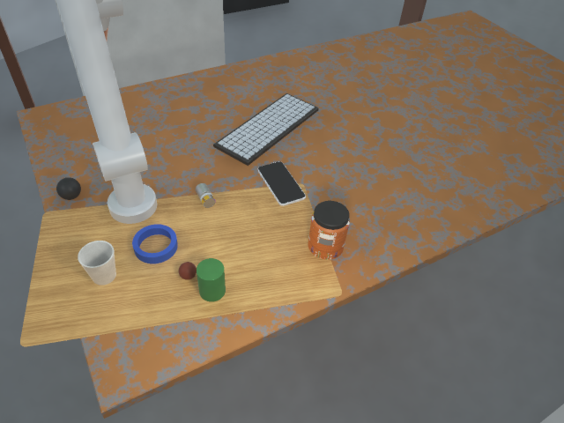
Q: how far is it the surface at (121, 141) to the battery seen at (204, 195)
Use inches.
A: Roughly 10.0 inches.
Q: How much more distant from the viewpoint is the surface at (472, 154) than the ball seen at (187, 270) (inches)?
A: Roughly 15.3 inches.
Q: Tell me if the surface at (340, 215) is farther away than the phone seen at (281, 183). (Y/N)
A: N.
